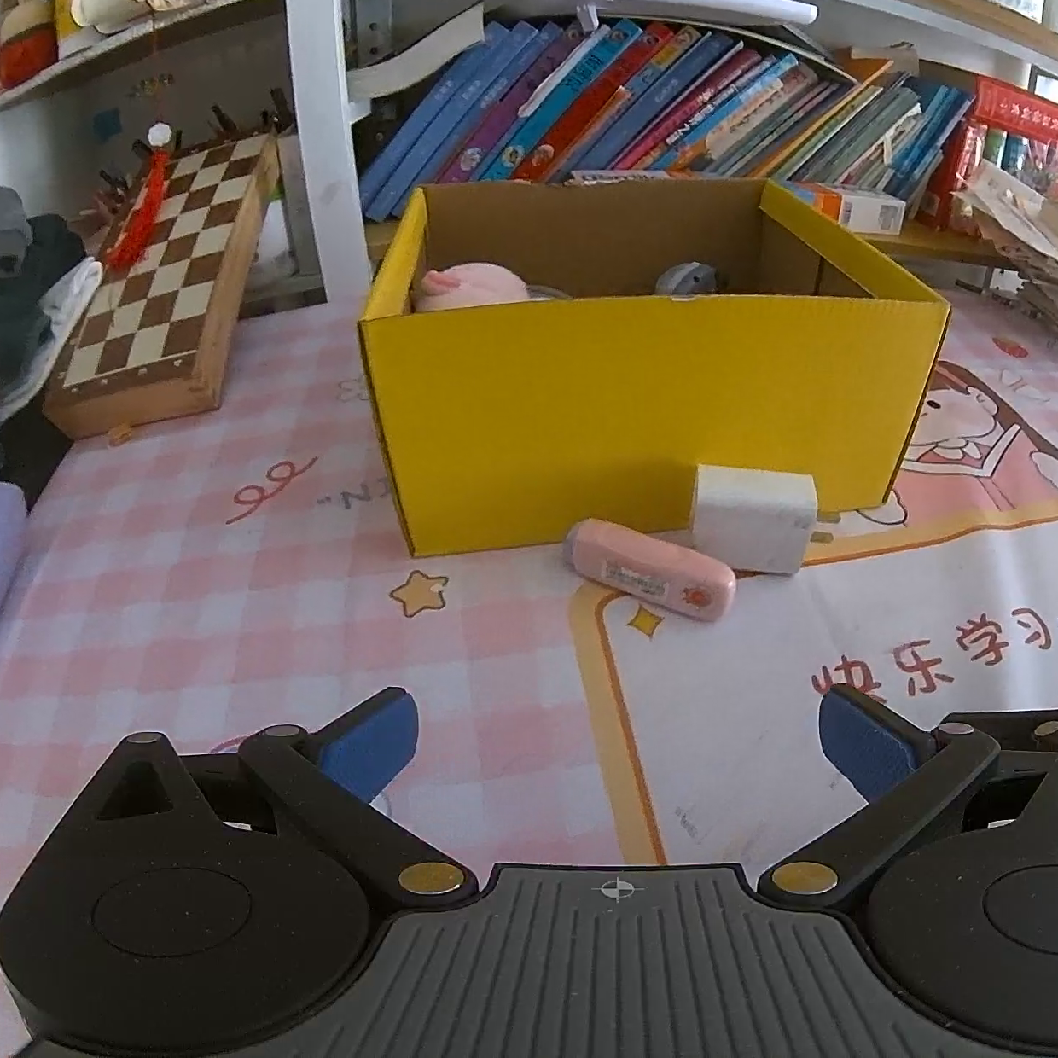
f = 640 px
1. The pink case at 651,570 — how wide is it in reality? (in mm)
Approx. 27 mm
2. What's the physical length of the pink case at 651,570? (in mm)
Approx. 74 mm
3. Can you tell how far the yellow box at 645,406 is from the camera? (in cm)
Approx. 24.3 cm
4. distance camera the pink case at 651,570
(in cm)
Approx. 25.4 cm
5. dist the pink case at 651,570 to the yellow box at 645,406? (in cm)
Approx. 6.5 cm
